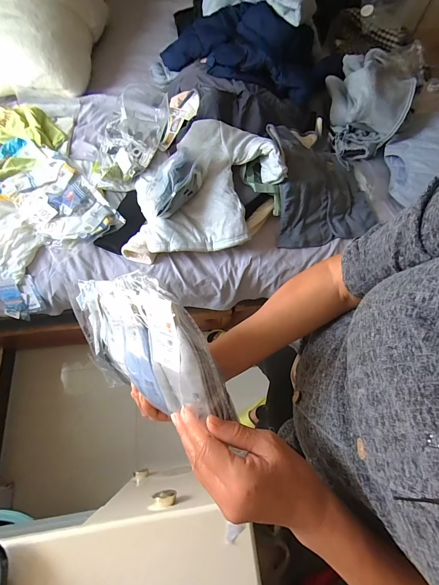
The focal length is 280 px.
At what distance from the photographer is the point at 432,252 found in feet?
0.760

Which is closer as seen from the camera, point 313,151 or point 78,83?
point 313,151

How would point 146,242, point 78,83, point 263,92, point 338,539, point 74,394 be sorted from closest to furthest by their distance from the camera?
point 338,539
point 146,242
point 263,92
point 78,83
point 74,394

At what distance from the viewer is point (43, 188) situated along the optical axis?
924mm

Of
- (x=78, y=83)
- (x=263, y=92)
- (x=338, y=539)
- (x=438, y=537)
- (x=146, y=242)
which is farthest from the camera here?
(x=78, y=83)

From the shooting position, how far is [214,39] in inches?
41.96

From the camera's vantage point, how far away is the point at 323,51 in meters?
1.228

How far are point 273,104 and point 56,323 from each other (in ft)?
3.568

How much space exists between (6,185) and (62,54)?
0.554 meters

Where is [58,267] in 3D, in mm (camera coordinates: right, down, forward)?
(-478, -73, 841)

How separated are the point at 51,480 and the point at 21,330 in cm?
72.1

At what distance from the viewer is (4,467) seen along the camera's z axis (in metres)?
1.158

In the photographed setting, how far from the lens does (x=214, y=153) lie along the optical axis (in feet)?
2.795

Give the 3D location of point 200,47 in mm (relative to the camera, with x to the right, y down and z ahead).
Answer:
(-72, -941, 1088)

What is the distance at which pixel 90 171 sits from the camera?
0.961 m

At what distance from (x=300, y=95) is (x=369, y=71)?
0.216 metres

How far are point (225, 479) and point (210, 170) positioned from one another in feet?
2.714

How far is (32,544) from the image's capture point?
47.0 cm

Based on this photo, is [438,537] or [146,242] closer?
[438,537]

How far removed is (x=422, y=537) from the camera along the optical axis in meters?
0.174

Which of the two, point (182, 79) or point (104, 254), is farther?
point (182, 79)

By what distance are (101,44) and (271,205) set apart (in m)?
1.125

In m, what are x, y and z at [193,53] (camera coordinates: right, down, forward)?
(-0.099, -0.923, 1.093)
